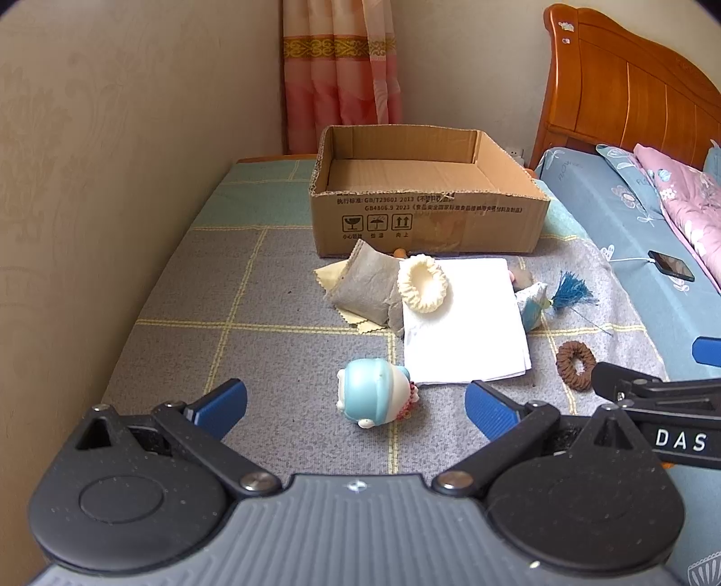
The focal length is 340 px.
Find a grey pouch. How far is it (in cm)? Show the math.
Pixel: (366, 287)
Edge pixels: (361, 316), (393, 257)
Span in the image = sqrt((393 - 361)**2 + (316 - 257)**2) = 67 px
Actual span ~ 5.8 cm
Distance = focal length * actual span / span in the image = 340 * 5.8 / 67 = 29.4 cm
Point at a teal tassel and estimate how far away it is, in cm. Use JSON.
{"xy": [572, 291], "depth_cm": 31.1}
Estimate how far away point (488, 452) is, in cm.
6.7
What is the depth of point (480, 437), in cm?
21.5
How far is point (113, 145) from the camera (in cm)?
24.2
